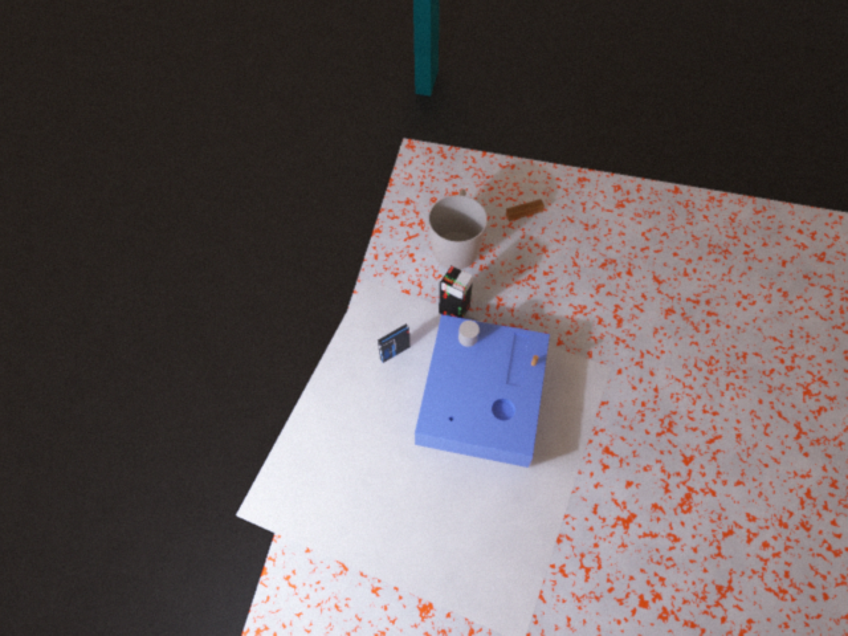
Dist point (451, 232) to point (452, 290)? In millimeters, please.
183
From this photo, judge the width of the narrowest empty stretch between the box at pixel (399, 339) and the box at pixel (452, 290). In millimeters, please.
72
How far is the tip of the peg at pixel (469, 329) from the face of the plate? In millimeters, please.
27
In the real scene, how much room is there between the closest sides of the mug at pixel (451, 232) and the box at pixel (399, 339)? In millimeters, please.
143
